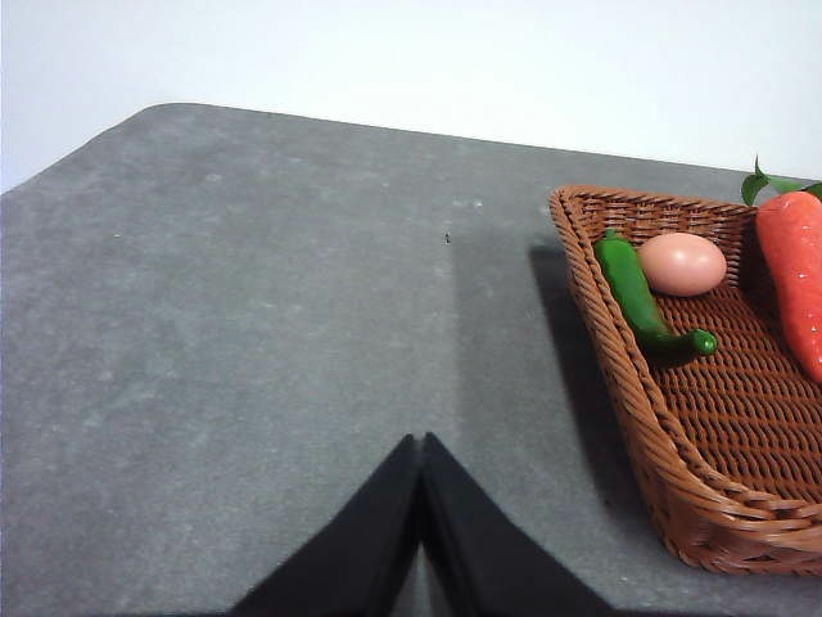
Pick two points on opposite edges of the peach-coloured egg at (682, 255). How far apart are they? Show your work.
Physical span ≈ 4.3 cm
Edge pixels: (682, 233), (682, 296)
Apparent span = 296 − 233 = 63 px
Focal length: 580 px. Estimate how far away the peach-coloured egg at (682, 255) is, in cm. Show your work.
Distance = focal length × physical span ÷ apparent span = 580 × 4.3 ÷ 63 = 39.6 cm
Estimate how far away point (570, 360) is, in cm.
35.4
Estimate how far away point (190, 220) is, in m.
0.451
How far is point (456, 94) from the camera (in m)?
0.698
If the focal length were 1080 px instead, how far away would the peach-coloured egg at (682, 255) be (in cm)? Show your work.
Distance = focal length × physical span ÷ apparent span = 1080 × 4.3 ÷ 63 = 73.7 cm
